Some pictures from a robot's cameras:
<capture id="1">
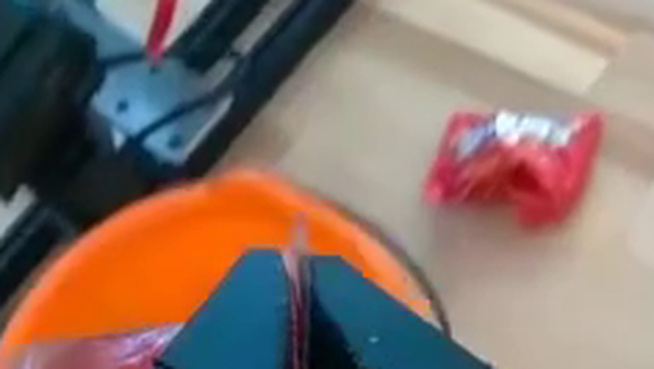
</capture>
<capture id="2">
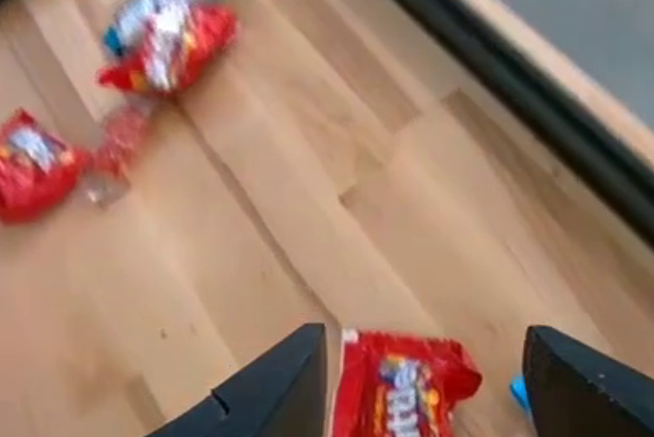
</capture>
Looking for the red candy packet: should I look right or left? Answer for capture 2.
Left

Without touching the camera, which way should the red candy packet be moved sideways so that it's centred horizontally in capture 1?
Left

